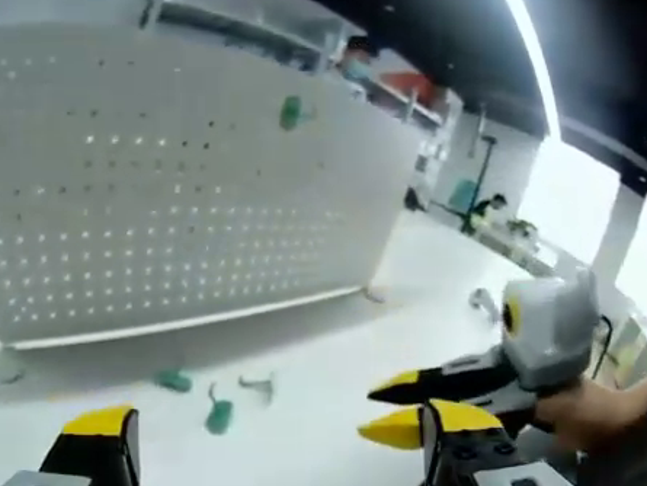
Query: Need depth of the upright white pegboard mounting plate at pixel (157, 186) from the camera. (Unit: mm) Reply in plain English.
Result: From the viewpoint of this photo, the upright white pegboard mounting plate at pixel (157, 186) is 295 millimetres away.
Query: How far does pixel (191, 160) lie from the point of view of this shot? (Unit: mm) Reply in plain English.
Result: From where the picture was taken, pixel (191, 160) is about 309 millimetres away.
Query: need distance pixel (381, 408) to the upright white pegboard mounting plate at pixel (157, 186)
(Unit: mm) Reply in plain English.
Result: A string stretched from pixel (381, 408) to the upright white pegboard mounting plate at pixel (157, 186) would measure 400 millimetres.
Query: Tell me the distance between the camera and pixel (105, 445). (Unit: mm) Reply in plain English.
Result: Looking through the camera, pixel (105, 445) is about 57 millimetres away.
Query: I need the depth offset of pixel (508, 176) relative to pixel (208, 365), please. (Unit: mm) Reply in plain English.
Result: Along the viewing axis, pixel (508, 176) lies beyond pixel (208, 365) by 4000 millimetres.
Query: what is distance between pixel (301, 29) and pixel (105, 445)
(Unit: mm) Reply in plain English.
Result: Between pixel (301, 29) and pixel (105, 445), the distance is 3491 millimetres.
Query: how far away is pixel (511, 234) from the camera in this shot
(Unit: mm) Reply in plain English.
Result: Pixel (511, 234) sits 3334 millimetres from the camera.
